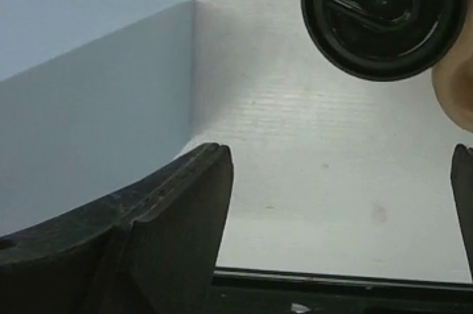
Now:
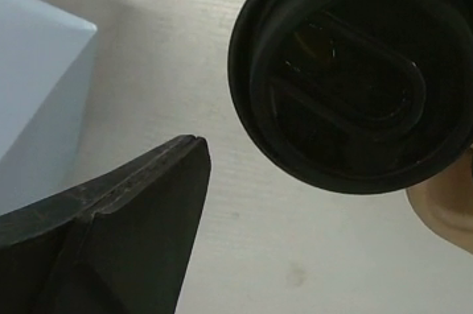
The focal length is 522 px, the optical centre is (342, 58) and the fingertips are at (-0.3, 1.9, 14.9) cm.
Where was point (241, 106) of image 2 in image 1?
[311, 28]
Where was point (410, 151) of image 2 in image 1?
[416, 36]
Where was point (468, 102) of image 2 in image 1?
out of view
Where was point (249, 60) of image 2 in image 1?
out of view
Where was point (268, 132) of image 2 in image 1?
[330, 37]
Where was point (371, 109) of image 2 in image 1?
[388, 14]
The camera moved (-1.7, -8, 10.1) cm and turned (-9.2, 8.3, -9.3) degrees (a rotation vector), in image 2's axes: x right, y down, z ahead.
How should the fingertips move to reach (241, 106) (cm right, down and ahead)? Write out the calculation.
Same point in image 1: (311, 28)
Lens distortion: small
Without the rotation = (311, 28) rotated by (9.2, -8.3, 9.3) degrees = (245, -70)
Shift in y = -70 − 106 = -176 px
Pixels from centre = -70 − 58 = -128 px
Depth = (focal length × move down − pixels from centre × move ahead) ÷ shift = (522 × (-8) − (-128) × 10.1) ÷ (-176) = (-4176 − (-1292.8)) ÷ (-176) = -2883.2 ÷ (-176) = 16.4 cm
Right of the camera = (x − centre x) × depth ÷ focal length = (241 − 342) × 16.4 ÷ 522 = -3.2 cm
Down from the camera = (y − centre y) × depth ÷ focal length = (106 − 58) × 16.4 ÷ 522 = 1.5 cm
Offset = (right, down, depth) − fingertips = (-3.2, 1.5, 16.4) − (-0.3, 1.9, 14.9) = (-2.9, -0.4, 1.5) cm
Between the fingers? maybe
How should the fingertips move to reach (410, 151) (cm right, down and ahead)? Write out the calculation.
Same point in image 1: (416, 36)
Lens distortion: small
Without the rotation = (416, 36) rotated by (9.2, -8.3, 9.3) degrees = (350, -42)
Shift in y = -42 − 151 = -193 px
Pixels from centre = -42 − 58 = -100 px
Depth = (focal length × move down − pixels from centre × move ahead) ÷ shift = (522 × (-8) − (-100) × 10.1) ÷ (-193) = (-4176 − (-1010)) ÷ (-193) = -3166 ÷ (-193) = 16.4 cm
Right of the camera = (x − centre x) × depth ÷ focal length = (410 − 342) × 16.4 ÷ 522 = 2.1 cm
Down from the camera = (y − centre y) × depth ÷ focal length = (151 − 58) × 16.4 ÷ 522 = 2.9 cm
Offset = (right, down, depth) − fingertips = (2.1, 2.9, 16.4) − (-0.3, 1.9, 14.9) = (2.4, 1.0, 1.5) cm
Between the fingers? maybe
